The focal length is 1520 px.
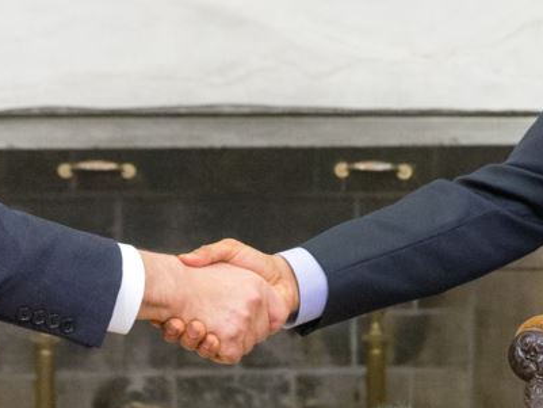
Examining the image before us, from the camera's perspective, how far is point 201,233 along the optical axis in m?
3.54

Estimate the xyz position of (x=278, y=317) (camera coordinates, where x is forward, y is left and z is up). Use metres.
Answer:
(2.02, -0.01, -0.15)

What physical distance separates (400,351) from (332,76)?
26.6 inches

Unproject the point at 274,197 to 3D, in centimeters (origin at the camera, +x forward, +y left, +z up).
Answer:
(352, -1, 2)

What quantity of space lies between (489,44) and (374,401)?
891 millimetres

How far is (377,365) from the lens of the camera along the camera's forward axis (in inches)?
140

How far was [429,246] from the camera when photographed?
2055 mm

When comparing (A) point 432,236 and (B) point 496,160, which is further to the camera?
(B) point 496,160

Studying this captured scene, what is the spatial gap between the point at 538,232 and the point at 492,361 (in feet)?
5.15

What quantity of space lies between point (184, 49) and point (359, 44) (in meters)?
0.41

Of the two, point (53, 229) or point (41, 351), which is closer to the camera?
point (53, 229)

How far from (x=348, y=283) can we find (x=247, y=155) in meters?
1.47

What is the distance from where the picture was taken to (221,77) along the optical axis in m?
3.61

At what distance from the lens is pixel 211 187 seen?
3.50 meters

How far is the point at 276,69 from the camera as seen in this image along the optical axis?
361 cm

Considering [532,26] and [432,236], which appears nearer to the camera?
[432,236]

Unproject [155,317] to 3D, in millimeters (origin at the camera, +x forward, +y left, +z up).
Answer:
(1941, 147, -144)

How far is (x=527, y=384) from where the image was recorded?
200 centimetres

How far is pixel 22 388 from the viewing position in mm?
3622

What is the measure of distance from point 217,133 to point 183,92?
0.15 meters

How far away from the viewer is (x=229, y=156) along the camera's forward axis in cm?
348
